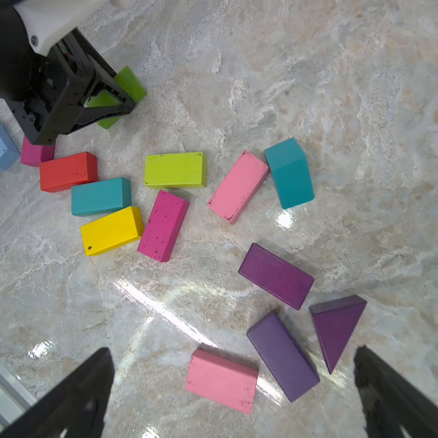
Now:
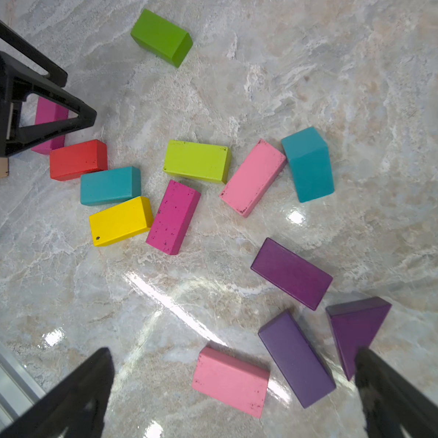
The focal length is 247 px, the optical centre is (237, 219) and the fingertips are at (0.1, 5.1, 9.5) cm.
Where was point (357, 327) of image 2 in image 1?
[337, 324]
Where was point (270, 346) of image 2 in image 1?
[258, 345]
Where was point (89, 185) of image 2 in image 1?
[80, 196]
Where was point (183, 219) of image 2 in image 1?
[173, 227]
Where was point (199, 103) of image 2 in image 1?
[186, 115]
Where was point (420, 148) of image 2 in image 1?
[390, 157]
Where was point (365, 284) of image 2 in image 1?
[345, 283]
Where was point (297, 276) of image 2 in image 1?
[282, 278]
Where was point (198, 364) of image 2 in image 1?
[190, 366]
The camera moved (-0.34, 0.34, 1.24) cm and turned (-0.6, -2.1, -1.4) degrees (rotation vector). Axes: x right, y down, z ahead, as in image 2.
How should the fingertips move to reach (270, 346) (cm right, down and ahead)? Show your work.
In image 1: (258, 345)
Lens distortion: small
Without the rotation = (258, 345) rotated by (0.6, 2.1, 1.4) degrees = (264, 343)
Disparity in x = 264 - 270 = -6 px, too small to triangulate
Depth by eye ≈ 19.5 cm
Right of the camera ≈ 2.6 cm
Down from the camera ≈ 9.3 cm
Offset = (right, down, depth) - fingertips = (2.6, 9.3, 19.5) - (0.1, 5.1, 9.5) = (2.5, 4.2, 10.0) cm
Between the fingers? no
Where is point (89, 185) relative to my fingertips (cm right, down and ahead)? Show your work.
In image 1: (80, 196)
Lens distortion: small
Without the rotation = (80, 196) rotated by (0.6, 2.1, 1.4) degrees = (93, 190)
Disparity in y = 190 - 185 = 5 px, too small to triangulate
Depth by eye ≈ 25.1 cm
Right of the camera ≈ -15.0 cm
Down from the camera ≈ -3.3 cm
Offset = (right, down, depth) - fingertips = (-15.0, -3.3, 25.1) - (0.1, 5.1, 9.5) = (-15.1, -8.4, 15.6) cm
Between the fingers? no
